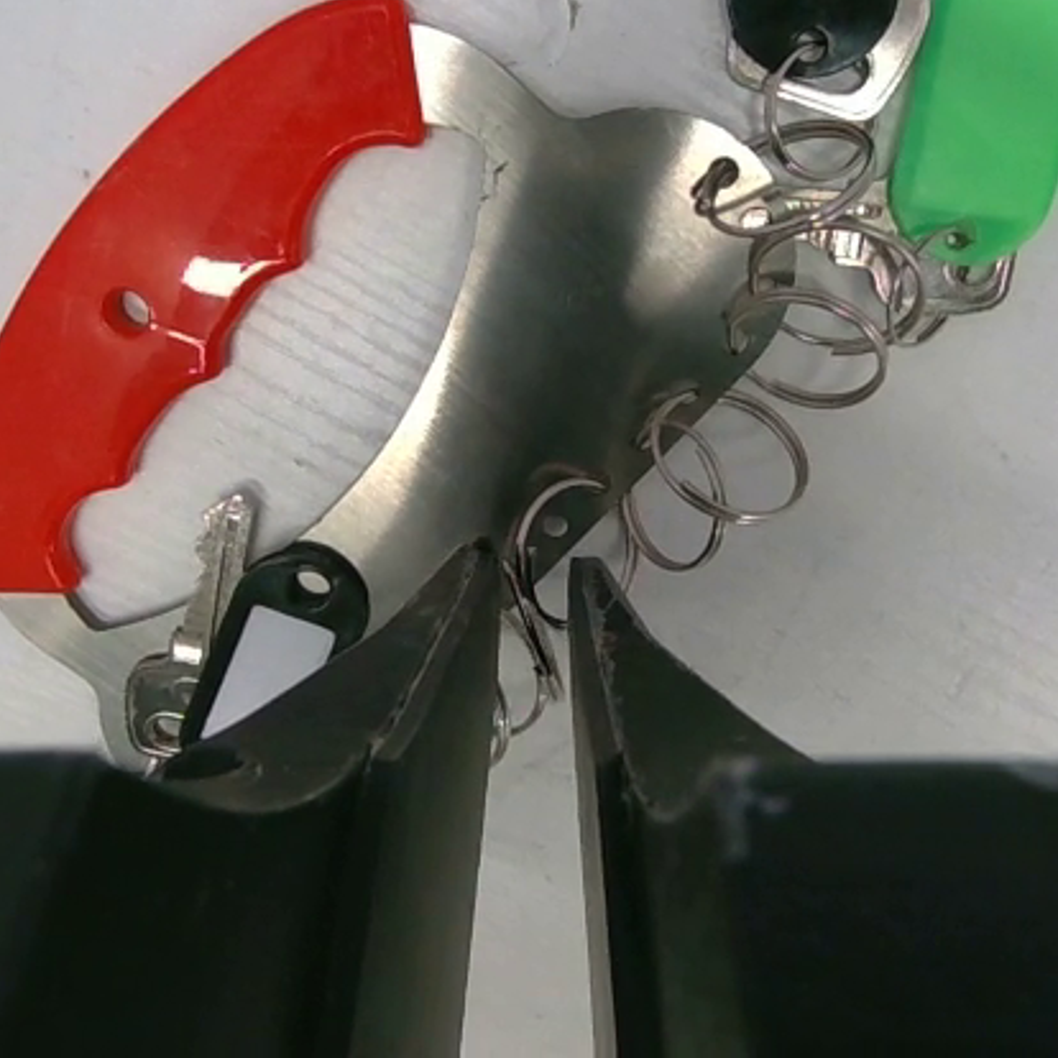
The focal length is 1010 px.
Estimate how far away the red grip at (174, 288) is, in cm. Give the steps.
Real span ≈ 2.7 cm
Endpoints: (77, 213), (229, 330)
Span in the image = √((229 - 77)² + (330 - 213)²) = 192 px
Depth = focal length · real span / span in the image = 1010 · 2.7 / 192 = 14.2 cm
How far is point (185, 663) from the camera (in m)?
0.17
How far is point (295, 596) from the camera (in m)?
0.17
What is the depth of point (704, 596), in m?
0.17
